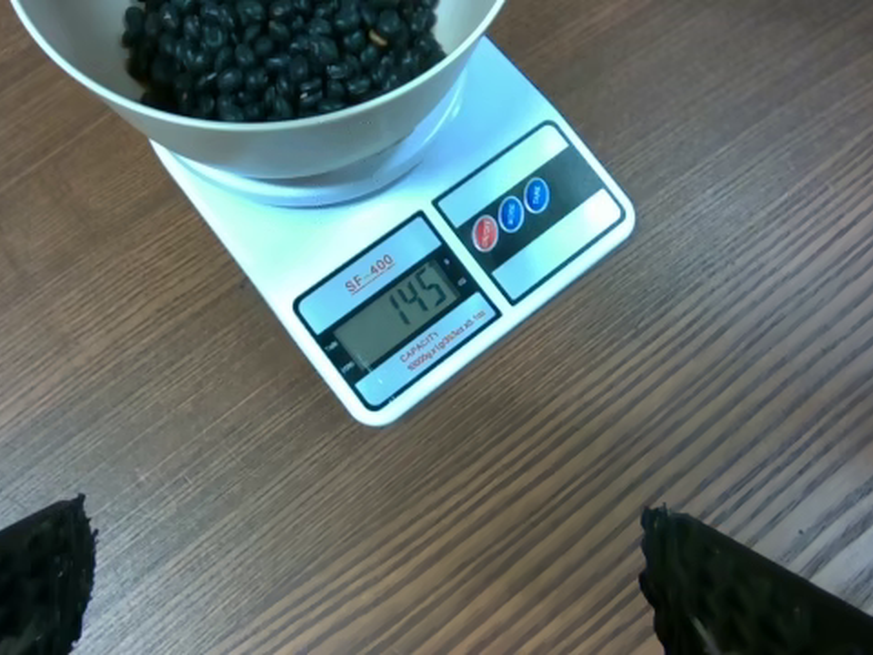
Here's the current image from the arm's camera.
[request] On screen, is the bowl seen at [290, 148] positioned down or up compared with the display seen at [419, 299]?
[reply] up
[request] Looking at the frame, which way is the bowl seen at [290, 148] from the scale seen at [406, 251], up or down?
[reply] up
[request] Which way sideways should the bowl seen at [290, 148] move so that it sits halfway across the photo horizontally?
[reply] right
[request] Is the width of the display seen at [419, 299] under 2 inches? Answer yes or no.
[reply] yes
